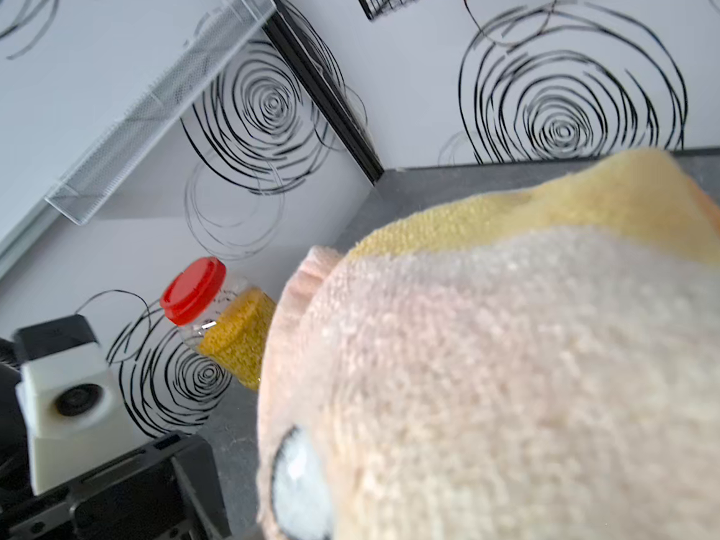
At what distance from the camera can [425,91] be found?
73.7 cm

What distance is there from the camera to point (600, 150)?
599mm

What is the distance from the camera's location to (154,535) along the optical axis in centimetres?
23.1

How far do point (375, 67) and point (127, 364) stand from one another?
2.168 feet

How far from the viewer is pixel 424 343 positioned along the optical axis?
0.198 ft

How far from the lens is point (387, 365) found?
2.41 inches

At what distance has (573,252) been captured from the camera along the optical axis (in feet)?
0.200

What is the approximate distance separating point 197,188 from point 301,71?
11.74 inches

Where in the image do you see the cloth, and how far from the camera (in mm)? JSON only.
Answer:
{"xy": [581, 443], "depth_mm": 50}

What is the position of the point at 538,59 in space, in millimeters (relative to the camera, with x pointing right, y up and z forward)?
(237, 257, 569)

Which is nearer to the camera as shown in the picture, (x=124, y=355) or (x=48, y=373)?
(x=48, y=373)

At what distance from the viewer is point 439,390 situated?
56 mm

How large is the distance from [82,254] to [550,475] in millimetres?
776

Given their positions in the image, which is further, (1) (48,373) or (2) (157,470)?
(2) (157,470)

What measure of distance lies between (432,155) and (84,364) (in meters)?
0.741

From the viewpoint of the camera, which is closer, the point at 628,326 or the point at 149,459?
the point at 628,326

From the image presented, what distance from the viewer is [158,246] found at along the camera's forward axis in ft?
2.404

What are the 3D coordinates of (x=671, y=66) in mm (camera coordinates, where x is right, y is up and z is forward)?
(345, 208, 474)
